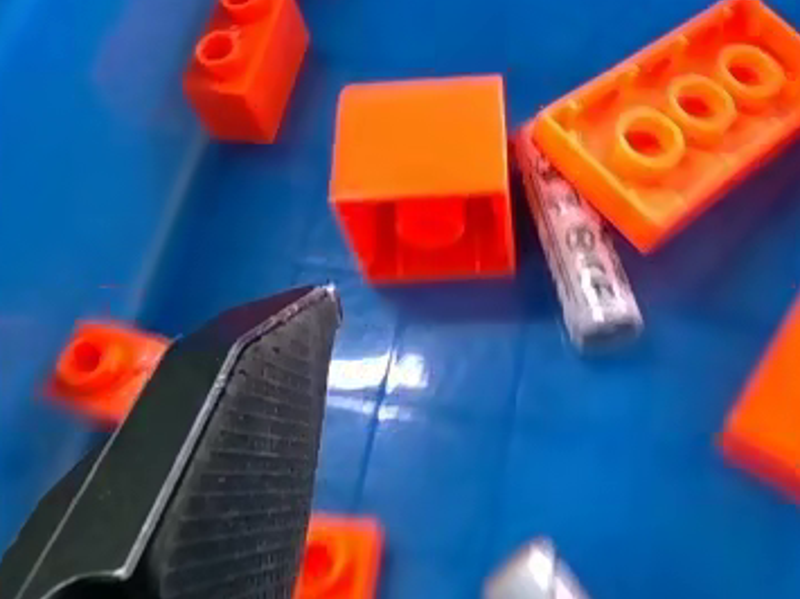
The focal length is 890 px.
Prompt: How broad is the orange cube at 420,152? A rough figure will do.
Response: 0.03 m

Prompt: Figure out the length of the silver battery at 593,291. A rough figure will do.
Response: 0.04 m

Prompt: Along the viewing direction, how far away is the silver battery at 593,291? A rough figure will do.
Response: 0.17 m

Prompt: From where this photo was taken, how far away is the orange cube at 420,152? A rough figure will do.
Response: 0.17 m

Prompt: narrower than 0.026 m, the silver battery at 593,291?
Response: yes

